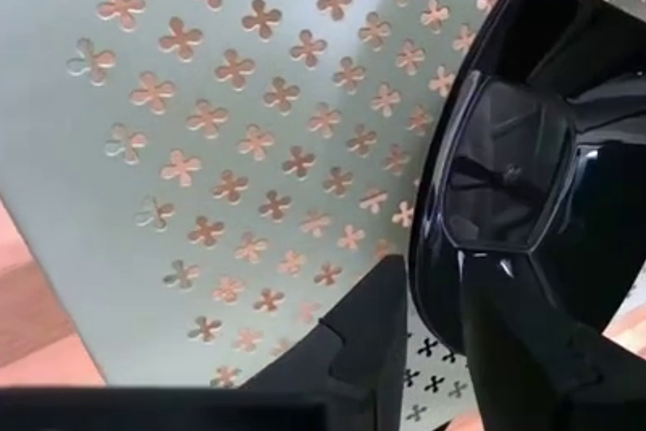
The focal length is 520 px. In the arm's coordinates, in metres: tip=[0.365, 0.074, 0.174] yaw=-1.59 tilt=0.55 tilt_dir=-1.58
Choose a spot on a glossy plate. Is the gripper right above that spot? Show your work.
Glossy plate: pixel (561, 146)
Going straight down, the gripper lands at: (372, 233)
Gap right in the picture ≈ 0.050 m
Gap up in the picture ≈ 0.020 m
Picture right, in the arm's axes = (cos(yaw), sin(yaw)) = (cos(-1.59), sin(-1.59)) = (-0.019, -1.000)
Picture up, in the arm's axes = (-sin(yaw), cos(yaw)) = (1.000, -0.019)
Move = gap right × picture right + gap up × picture up = 0.050 × (-0.019, -1.000) + 0.020 × (1.000, -0.019) = (0.019, -0.050) m
Goal = tip + move = (0.365, 0.074) + (0.019, -0.050) = (0.384, 0.024) m
Distance to move = √(0.019² + (-0.050)²) = 0.053 m
Lined up (within 0.02 m)? 0.053 ≥ 0.02, so no
